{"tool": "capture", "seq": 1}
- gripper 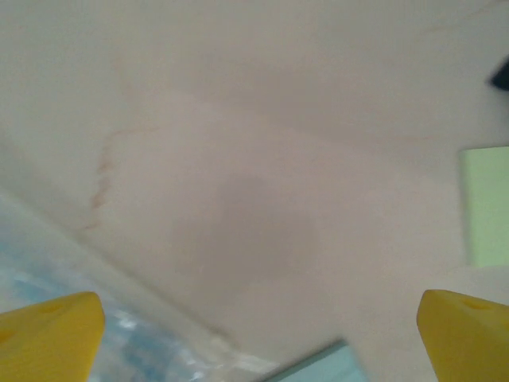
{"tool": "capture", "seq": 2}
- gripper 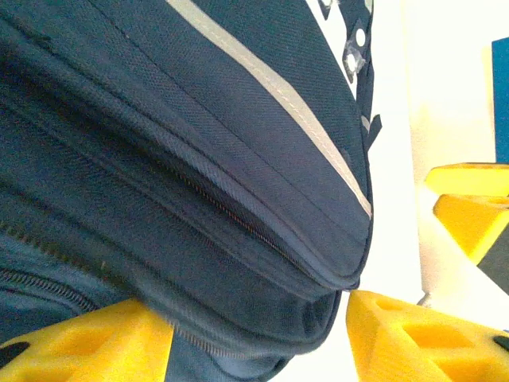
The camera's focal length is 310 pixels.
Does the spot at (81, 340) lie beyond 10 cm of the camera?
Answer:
nope
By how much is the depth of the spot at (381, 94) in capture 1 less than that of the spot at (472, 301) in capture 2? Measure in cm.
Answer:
44.7 cm
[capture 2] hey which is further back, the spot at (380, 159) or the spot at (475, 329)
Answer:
the spot at (380, 159)
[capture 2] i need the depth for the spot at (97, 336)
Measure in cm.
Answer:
7.1 cm
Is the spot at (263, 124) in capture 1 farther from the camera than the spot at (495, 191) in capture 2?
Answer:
nope
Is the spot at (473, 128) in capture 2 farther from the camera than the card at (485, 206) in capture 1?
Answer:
yep
